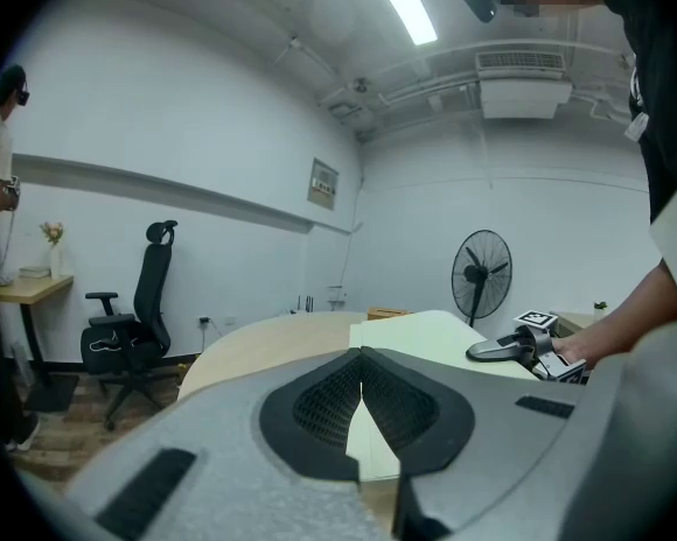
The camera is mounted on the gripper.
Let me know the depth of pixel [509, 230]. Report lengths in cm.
approx. 129.8 centimetres

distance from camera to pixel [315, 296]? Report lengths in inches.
approx. 87.0 inches

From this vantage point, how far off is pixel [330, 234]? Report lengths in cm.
approx. 224.9 centimetres

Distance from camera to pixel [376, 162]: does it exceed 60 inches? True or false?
true

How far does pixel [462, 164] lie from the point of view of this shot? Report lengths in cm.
approx. 155.3 centimetres

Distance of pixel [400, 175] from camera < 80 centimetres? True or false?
false

